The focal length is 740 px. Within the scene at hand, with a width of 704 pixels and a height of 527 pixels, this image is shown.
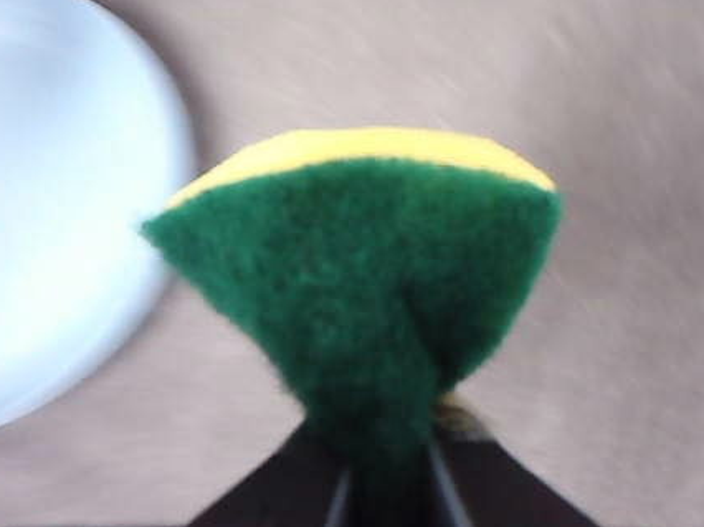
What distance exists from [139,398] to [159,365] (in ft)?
0.05

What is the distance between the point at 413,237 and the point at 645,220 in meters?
0.25

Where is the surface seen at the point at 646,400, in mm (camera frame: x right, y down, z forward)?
(120, 56, 300)

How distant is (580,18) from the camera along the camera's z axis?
13.19 inches

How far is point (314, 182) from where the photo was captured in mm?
98

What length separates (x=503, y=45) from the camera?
0.33m

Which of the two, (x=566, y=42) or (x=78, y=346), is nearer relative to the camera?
(x=78, y=346)

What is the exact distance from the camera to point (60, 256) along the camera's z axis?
0.31 meters

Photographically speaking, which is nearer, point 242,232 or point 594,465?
point 242,232

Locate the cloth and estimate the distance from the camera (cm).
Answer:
(367,270), 9.8 cm

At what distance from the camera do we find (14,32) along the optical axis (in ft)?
1.09

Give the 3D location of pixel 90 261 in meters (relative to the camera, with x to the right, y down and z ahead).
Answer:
(-0.107, -0.001, 0.312)

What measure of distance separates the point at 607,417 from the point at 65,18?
280 mm

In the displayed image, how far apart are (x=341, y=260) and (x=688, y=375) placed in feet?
0.82

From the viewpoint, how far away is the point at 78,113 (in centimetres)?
32.4

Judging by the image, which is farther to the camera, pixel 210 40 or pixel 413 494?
pixel 210 40

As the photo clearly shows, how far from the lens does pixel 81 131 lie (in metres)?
0.32

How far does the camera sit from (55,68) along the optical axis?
0.33 metres
